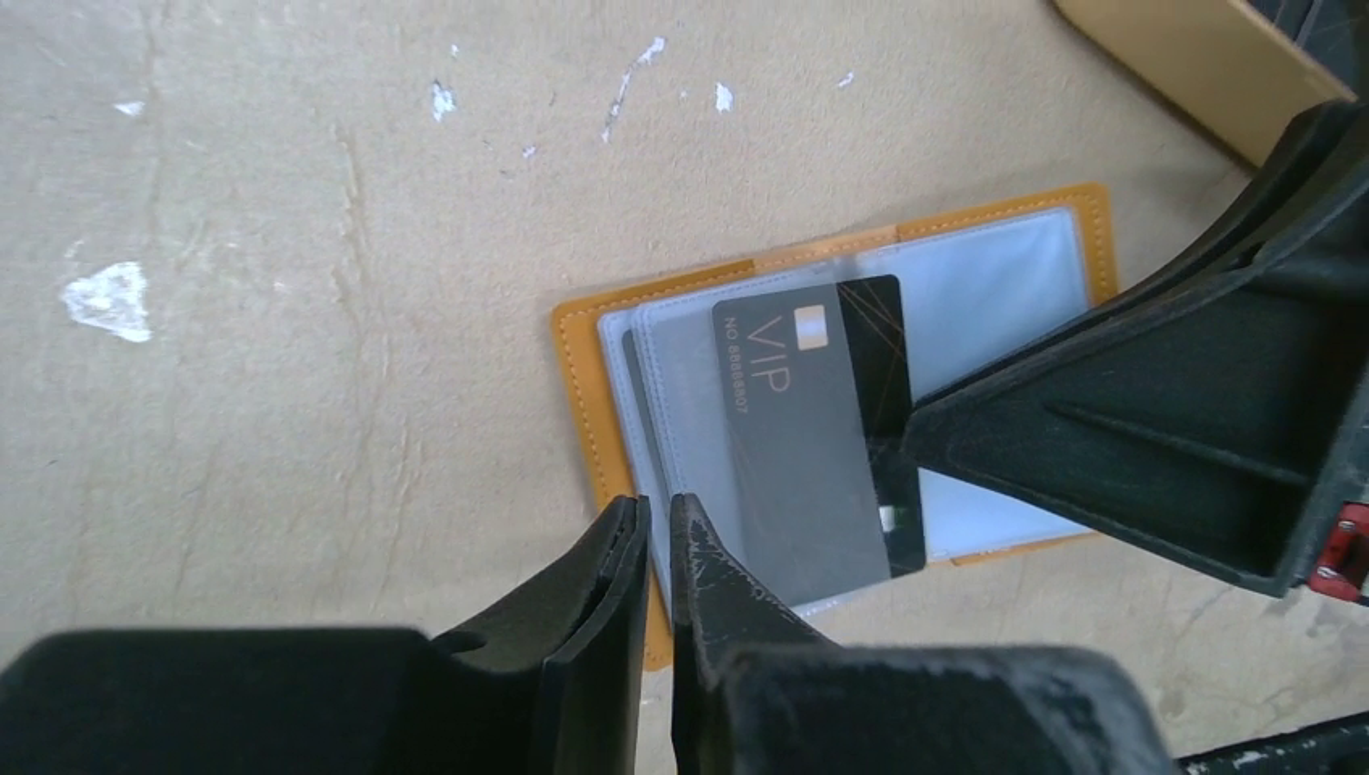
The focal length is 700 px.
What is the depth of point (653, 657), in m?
0.197
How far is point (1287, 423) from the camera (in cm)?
13.8
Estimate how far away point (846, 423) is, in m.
0.187
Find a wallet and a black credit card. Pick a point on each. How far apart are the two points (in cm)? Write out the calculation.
Wallet: pixel (1058, 218), depth ~ 20.9 cm
Black credit card: pixel (811, 339), depth ~ 18.2 cm
Difference across the image ~ 8.9 cm
Depth difference = 20.9 - 18.2 = 2.7 cm
Total distance = sqrt(difference across the image**2 + depth difference**2) = sqrt(8.9**2 + 2.7**2) = 9.3 cm
